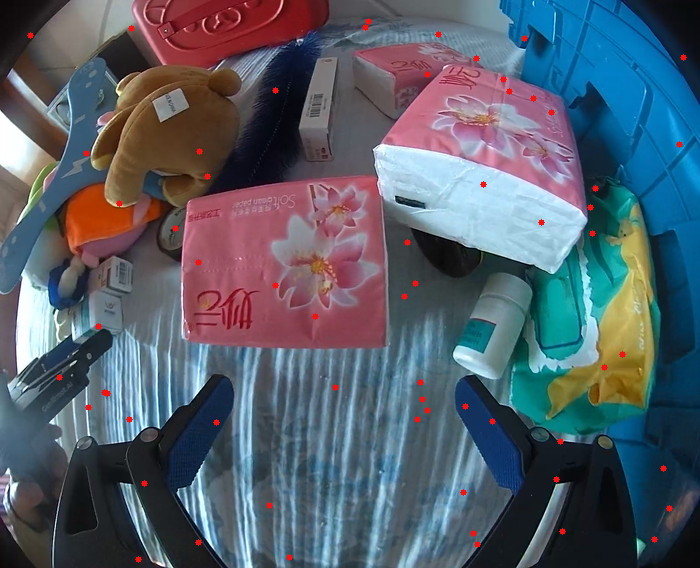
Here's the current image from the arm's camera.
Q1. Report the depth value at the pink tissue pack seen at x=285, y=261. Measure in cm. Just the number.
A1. 12.4

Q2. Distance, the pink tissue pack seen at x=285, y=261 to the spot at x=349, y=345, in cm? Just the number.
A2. 5.0

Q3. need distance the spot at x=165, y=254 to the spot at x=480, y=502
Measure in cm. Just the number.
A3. 30.8

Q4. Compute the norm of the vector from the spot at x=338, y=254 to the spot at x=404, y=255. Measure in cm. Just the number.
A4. 6.7

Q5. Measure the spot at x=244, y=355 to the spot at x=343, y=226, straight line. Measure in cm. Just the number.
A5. 11.0

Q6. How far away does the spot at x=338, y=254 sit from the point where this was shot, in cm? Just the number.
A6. 12.2

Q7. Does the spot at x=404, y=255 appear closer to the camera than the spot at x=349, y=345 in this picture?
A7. no

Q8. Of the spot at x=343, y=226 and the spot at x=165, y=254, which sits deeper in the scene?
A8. spot at x=165, y=254

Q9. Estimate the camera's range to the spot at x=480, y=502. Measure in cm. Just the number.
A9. 12.8

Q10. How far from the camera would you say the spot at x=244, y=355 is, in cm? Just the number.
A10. 17.0

